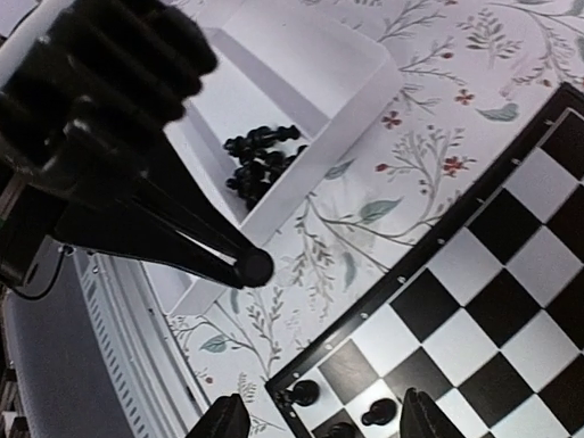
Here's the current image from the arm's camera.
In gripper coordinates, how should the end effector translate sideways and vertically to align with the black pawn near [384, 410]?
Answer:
Right: 0.038 m / down: 0.098 m
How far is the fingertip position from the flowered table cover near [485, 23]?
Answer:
Approximately 0.272 m
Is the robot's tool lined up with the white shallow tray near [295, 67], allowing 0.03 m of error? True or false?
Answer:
False
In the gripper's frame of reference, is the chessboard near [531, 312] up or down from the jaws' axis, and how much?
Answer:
Down: 0.034 m
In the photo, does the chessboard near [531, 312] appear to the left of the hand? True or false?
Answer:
False
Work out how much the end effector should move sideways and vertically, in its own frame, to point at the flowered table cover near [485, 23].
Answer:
Right: 0.124 m / up: 0.110 m
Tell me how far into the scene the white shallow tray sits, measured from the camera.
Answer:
Approximately 0.329 m
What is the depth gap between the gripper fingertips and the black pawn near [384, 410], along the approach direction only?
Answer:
Approximately 0.071 m
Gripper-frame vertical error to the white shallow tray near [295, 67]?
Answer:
Up: 0.065 m
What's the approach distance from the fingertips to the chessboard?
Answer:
Approximately 0.075 m
